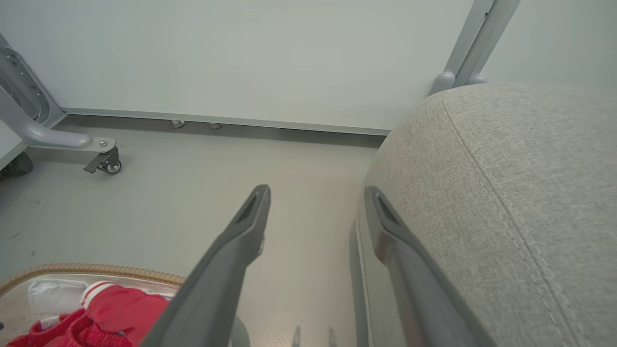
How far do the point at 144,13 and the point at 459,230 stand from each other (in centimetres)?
61.1

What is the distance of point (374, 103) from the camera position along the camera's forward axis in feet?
1.822

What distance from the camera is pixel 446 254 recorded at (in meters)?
0.165

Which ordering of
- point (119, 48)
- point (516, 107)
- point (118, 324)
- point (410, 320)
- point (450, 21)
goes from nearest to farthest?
point (410, 320), point (516, 107), point (118, 324), point (450, 21), point (119, 48)

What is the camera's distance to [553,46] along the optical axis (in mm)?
433

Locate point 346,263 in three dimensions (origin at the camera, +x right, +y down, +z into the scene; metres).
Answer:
(0.073, 0.173, 0.451)

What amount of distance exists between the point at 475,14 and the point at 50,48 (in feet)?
2.892

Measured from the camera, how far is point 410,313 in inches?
2.44

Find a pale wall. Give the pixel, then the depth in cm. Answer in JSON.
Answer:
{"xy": [241, 48], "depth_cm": 48.1}

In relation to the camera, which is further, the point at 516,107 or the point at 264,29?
the point at 264,29

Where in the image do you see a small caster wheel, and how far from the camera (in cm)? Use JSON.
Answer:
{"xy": [109, 167], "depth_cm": 55.0}

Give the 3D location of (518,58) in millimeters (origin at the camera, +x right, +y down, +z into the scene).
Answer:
(423, -231, 458)

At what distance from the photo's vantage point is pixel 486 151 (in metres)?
0.179

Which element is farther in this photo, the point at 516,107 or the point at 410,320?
the point at 516,107

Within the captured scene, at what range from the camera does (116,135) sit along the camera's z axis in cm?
66.9

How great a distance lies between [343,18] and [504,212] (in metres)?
0.424

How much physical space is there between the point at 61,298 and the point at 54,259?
22.0 cm

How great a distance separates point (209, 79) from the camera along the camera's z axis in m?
0.535

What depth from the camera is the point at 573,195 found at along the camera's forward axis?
13.6 centimetres
